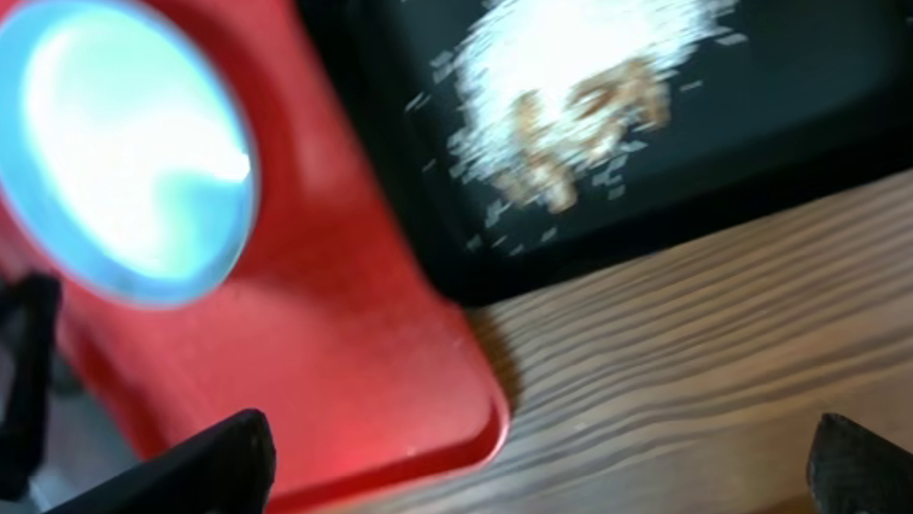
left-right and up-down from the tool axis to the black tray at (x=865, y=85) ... right by 148 mm, up by 27 mm
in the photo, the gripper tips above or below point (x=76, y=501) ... above
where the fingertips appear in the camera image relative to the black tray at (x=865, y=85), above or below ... below
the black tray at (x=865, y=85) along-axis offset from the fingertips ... 189 mm
